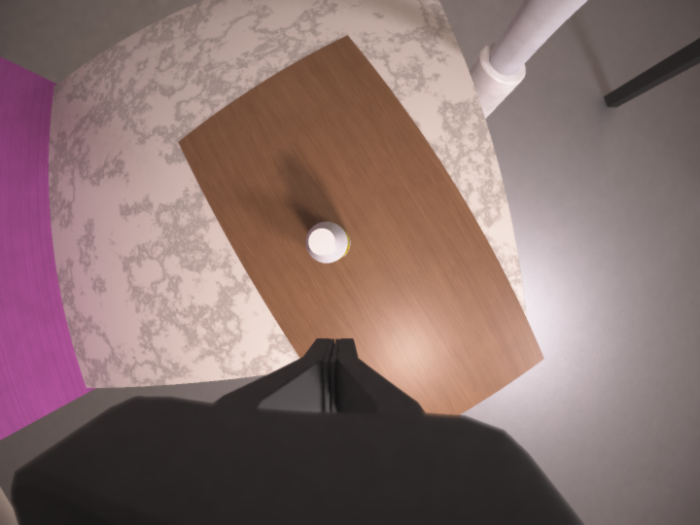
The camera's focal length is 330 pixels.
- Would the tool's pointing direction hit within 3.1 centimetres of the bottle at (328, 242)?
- No.
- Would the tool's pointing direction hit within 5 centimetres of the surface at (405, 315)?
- No.
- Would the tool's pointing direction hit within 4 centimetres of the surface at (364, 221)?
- No.
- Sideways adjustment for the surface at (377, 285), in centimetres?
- Right by 4.0 centimetres.
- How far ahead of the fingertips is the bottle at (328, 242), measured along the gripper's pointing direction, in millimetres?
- 229 millimetres.
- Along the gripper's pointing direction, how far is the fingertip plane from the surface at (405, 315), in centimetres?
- 37.0 centimetres.
